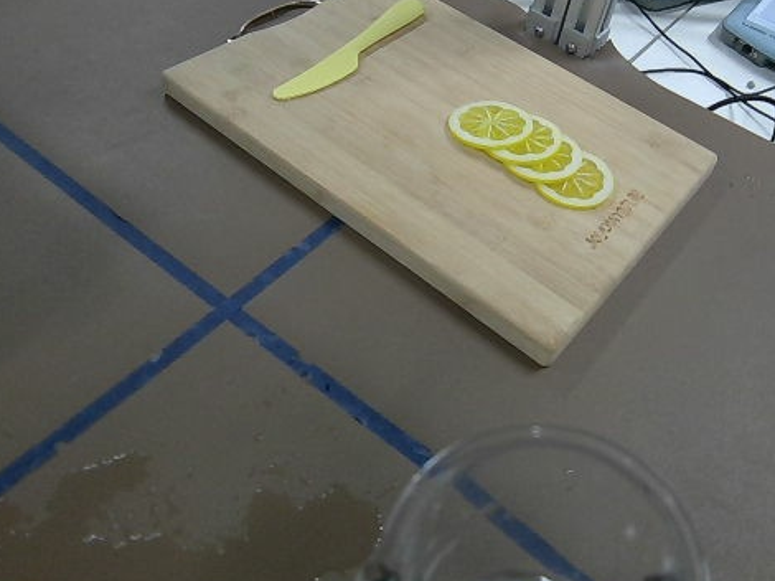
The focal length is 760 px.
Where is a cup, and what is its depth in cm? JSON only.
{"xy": [523, 512], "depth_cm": 36.2}
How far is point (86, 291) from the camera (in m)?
0.411
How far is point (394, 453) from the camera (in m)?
0.375
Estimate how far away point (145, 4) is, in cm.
60.9
